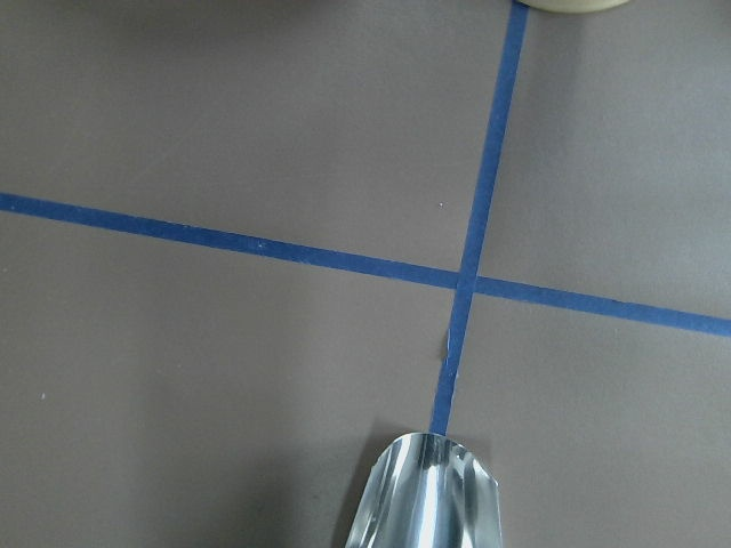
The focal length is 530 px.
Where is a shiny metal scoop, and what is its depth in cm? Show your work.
Pixel: (430, 497)
Edge pixels: (364, 490), (497, 490)
Apparent size = 497 − 364 = 133 px
Physical size ≈ 8.0 cm
Depth = focal length × physical size / apparent size = 530 × 8.0 / 133 = 31.9 cm
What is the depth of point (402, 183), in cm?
30.0
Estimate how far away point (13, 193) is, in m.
0.29
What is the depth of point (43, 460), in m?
0.30
